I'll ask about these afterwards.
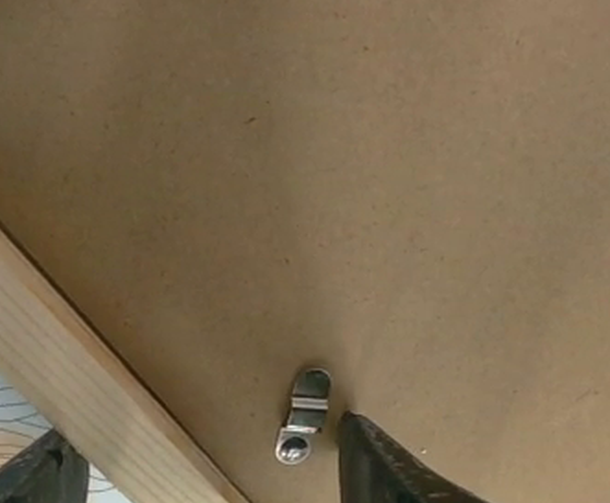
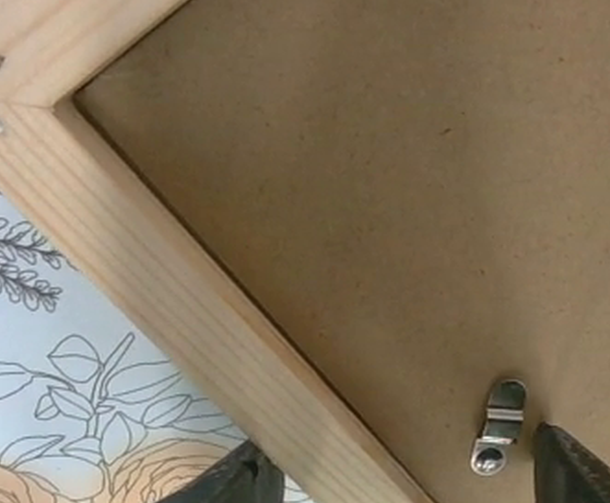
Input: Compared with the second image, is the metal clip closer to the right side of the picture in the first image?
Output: No
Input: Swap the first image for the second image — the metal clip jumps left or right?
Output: Right
